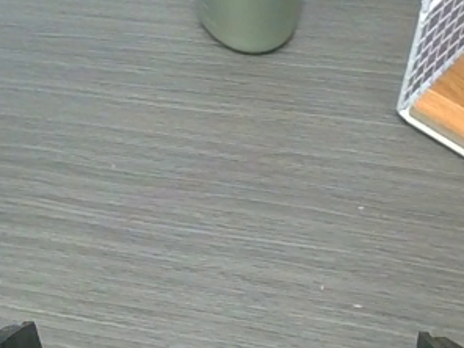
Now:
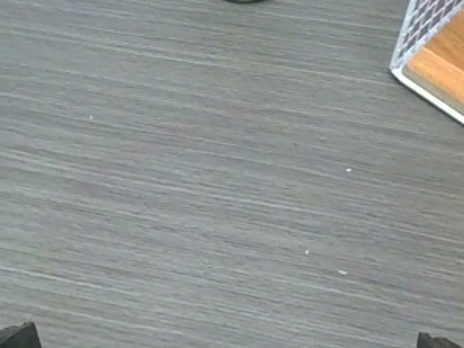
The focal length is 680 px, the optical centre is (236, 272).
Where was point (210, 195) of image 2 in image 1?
[228, 235]
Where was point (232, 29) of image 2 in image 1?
[246, 79]
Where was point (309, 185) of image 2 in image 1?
[323, 223]
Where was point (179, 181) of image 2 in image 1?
[198, 223]
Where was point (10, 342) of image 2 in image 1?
on the gripper
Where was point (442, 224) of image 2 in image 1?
[453, 257]
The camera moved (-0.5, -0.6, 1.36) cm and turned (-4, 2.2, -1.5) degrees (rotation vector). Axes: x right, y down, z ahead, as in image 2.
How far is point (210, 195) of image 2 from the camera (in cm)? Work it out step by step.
Match in image 1: (228, 235)
Lens distortion: small
Without the rotation = (228, 235) rotated by (4, -2.2, 1.5) degrees = (203, 187)
Shift in y = 187 - 195 = -8 px, too small to triangulate
Estimated depth: about 37.9 cm
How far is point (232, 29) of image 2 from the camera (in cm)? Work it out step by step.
Match in image 1: (246, 79)
Lens distortion: small
Without the rotation = (246, 79) rotated by (4, -2.2, 1.5) degrees = (226, 27)
Shift in x = 226 - 232 = -6 px, too small to triangulate
Estimated depth: about 43.2 cm
